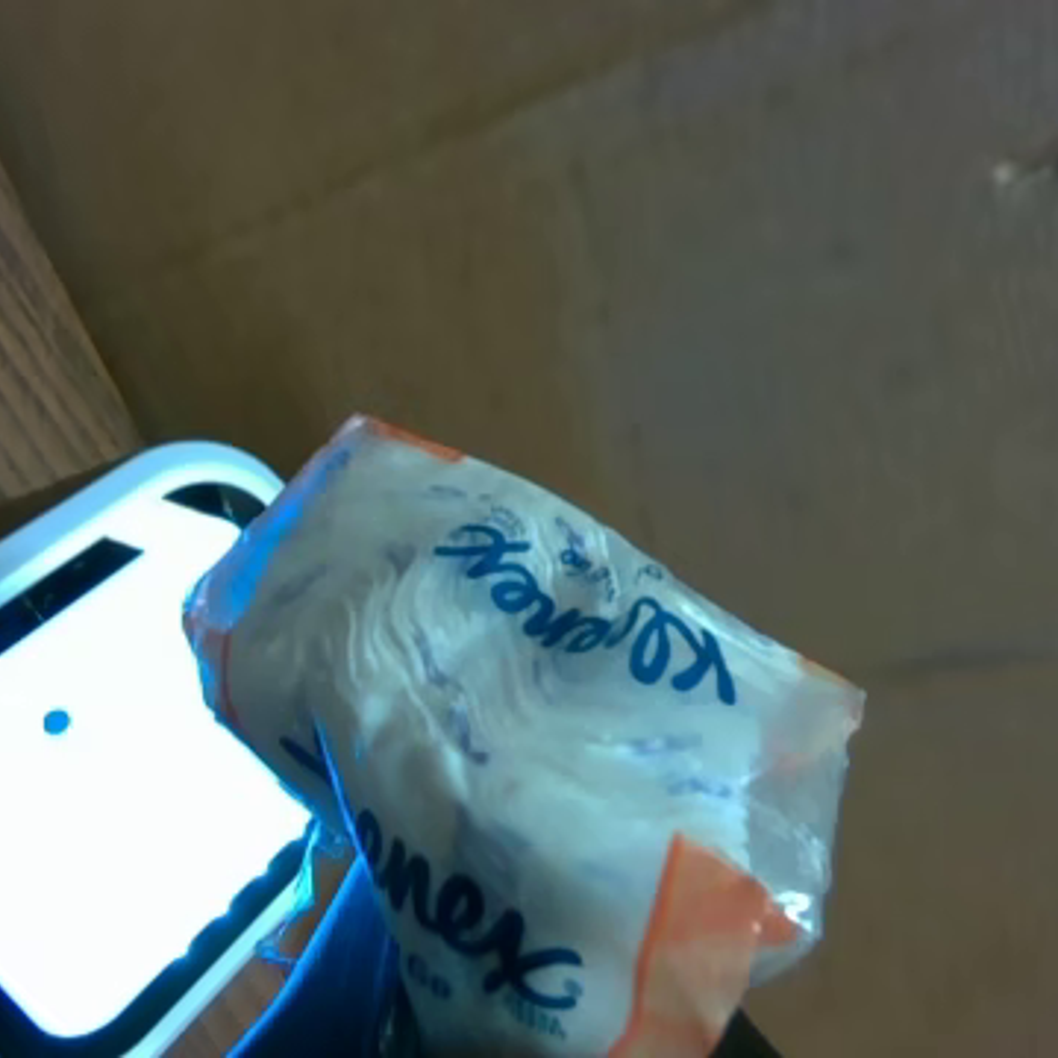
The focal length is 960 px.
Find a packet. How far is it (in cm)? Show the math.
Position in the image: (562, 747)
Opposite edges: (201, 584), (790, 963)
Apparent size = √((790 − 201)² + (963 − 584)²) = 700 px
Physical size ≈ 5.7 cm
Depth = focal length × physical size ÷ apparent size = 960 × 5.7 ÷ 700 = 7.8 cm
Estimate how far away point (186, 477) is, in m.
0.161
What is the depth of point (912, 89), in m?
0.168
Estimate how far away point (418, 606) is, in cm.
7.7
